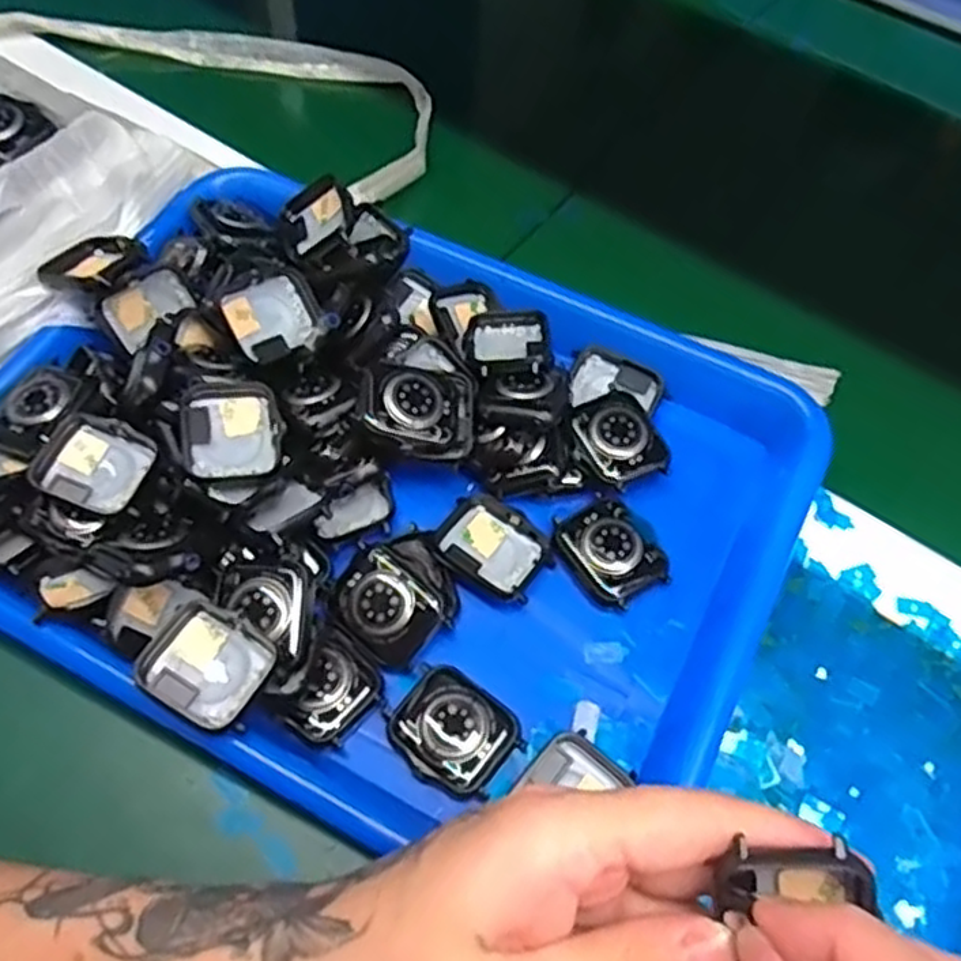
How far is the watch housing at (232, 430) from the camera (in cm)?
34.5
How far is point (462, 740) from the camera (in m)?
0.31
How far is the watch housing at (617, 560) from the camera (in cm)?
35.5
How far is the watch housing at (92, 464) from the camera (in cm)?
34.2
